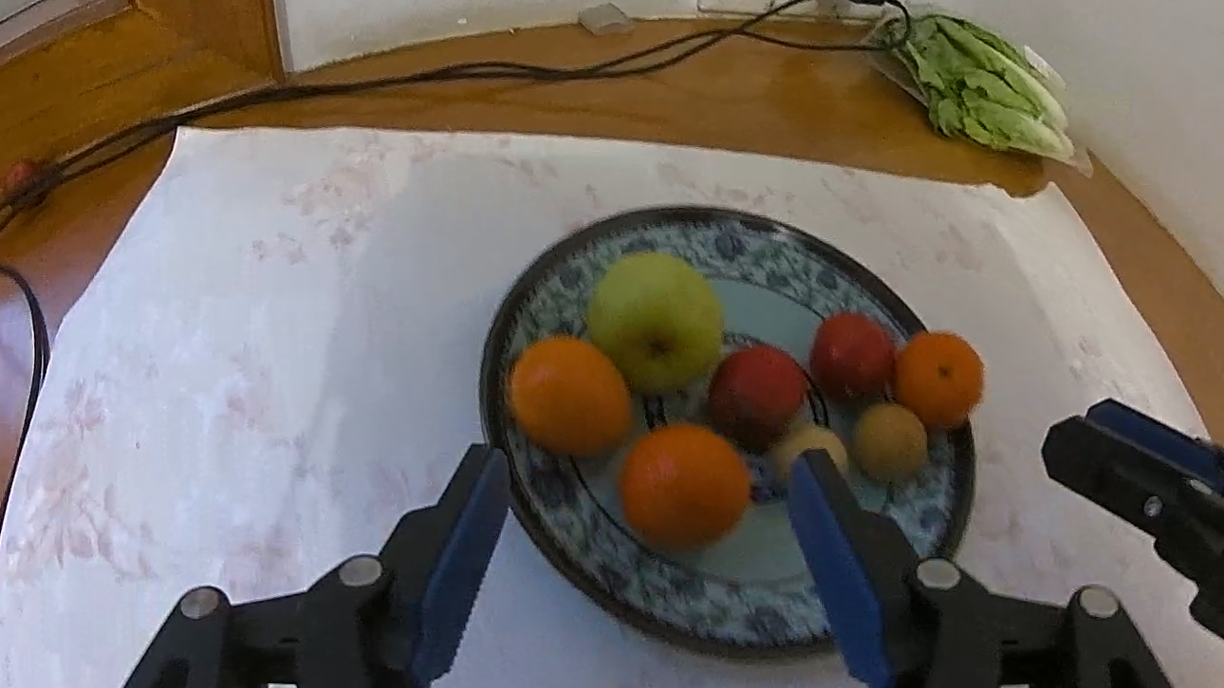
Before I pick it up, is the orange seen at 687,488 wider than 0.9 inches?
yes
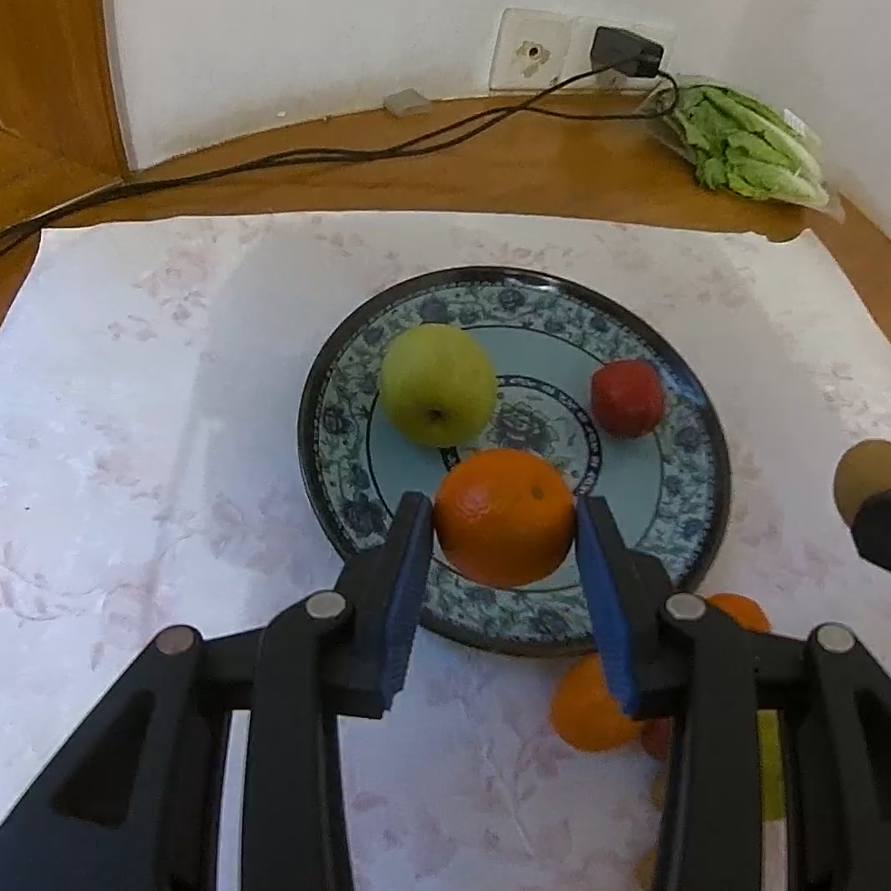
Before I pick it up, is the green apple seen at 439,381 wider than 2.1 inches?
no
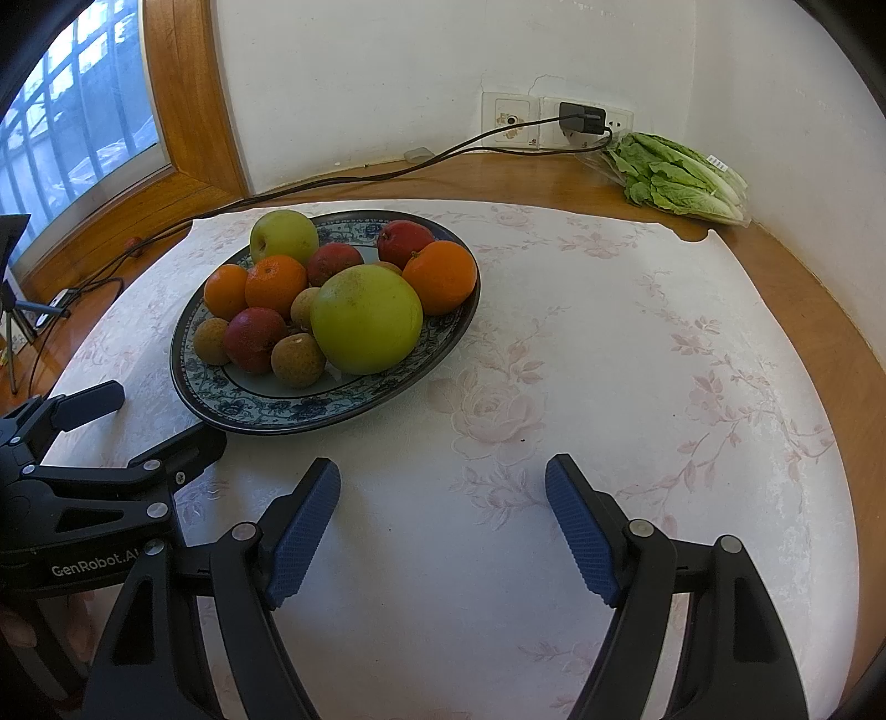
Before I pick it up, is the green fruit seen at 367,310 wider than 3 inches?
no
